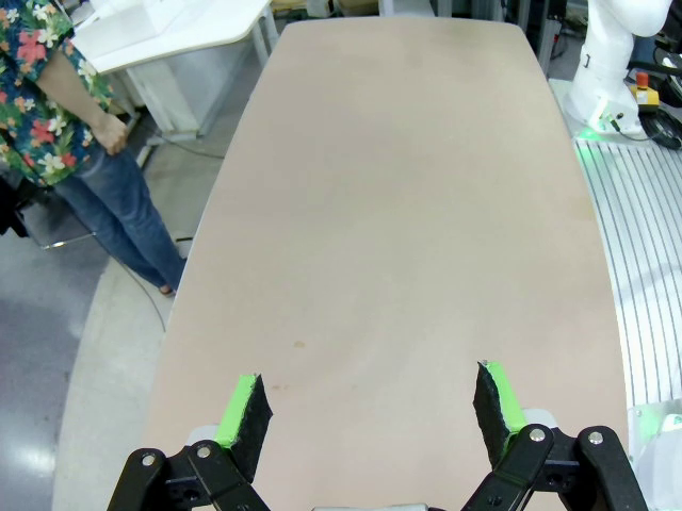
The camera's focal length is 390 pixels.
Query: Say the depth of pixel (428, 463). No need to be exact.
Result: I'd say 37 centimetres.
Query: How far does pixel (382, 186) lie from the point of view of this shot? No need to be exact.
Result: Estimated at 56 centimetres.
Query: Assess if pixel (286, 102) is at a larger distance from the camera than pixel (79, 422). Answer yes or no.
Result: no
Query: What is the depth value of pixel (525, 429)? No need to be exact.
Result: About 9 centimetres from the camera.
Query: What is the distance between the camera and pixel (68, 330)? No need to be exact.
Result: Approximately 160 centimetres.
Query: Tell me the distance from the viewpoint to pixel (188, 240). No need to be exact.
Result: Roughly 176 centimetres.
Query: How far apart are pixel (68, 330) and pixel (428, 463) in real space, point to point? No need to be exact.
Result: About 194 centimetres, straight-line.
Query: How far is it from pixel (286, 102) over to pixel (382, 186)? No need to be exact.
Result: Roughly 29 centimetres in a straight line.
